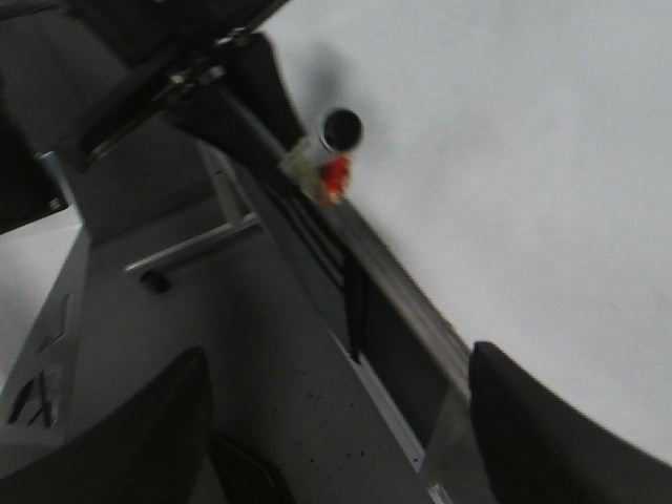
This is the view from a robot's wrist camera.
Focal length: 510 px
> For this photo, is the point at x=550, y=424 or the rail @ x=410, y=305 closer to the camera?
The point at x=550, y=424.
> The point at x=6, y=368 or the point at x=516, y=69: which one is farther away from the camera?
The point at x=6, y=368.
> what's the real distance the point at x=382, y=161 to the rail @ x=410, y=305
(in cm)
9.0 centimeters.
